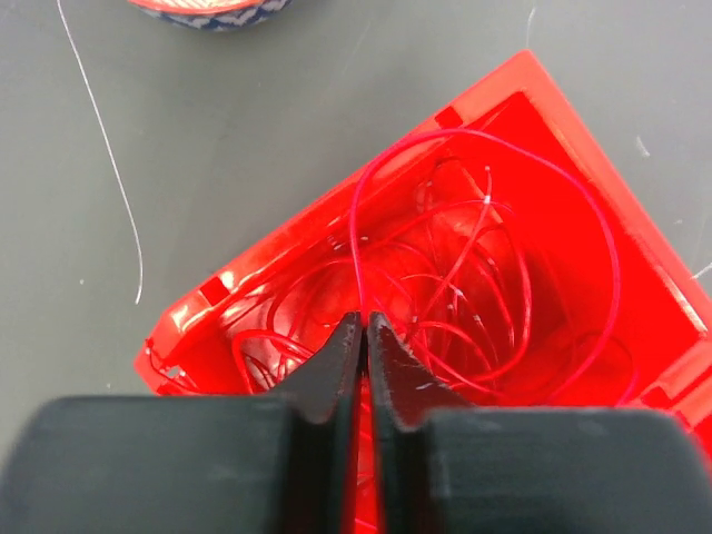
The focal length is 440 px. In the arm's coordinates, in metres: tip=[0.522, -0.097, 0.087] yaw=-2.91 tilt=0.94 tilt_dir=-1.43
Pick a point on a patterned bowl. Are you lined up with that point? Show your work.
Patterned bowl: at (211, 16)
Where the gripper would land if lowered vertically: (351, 315)
Offset right in the picture ≈ -0.055 m
Offset up in the picture ≈ 0.114 m
Picture right, in the arm's axes = (cos(yaw), sin(yaw)) = (cos(-2.91), sin(-2.91)) = (-0.973, -0.230)
Picture up, in the arm's axes = (-sin(yaw), cos(yaw)) = (0.230, -0.973)
Move = offset right × picture right + offset up × picture up = -0.055 × (-0.973, -0.230) + 0.114 × (0.230, -0.973) = (0.080, -0.098) m
New position = tip + move = (0.522, -0.097) + (0.080, -0.098) = (0.602, -0.195) m
Distance to move = √(0.080² + (-0.098)²) = 0.127 m
Lined up (within 0.02 m)? 0.127 ≥ 0.02, so no
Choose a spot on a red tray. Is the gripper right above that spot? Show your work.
Red tray: at (515, 105)
Where the gripper would land if lowered vertically: (351, 315)
Offset right in the picture ≈ 0.049 m
Offset up in the picture ≈ 0.071 m
Picture right, in the arm's axes = (cos(yaw), sin(yaw)) = (cos(-2.91), sin(-2.91)) = (-0.973, -0.230)
Picture up, in the arm's axes = (-sin(yaw), cos(yaw)) = (0.230, -0.973)
Move = offset right × picture right + offset up × picture up = 0.049 × (-0.973, -0.230) + 0.071 × (0.230, -0.973) = (-0.031, -0.080) m
New position = tip + move = (0.522, -0.097) + (-0.031, -0.080) = (0.491, -0.177) m
Distance to move = √((-0.031)² + (-0.080)²) = 0.086 m
Lined up (within 0.02 m)? 0.086 ≥ 0.02, so no
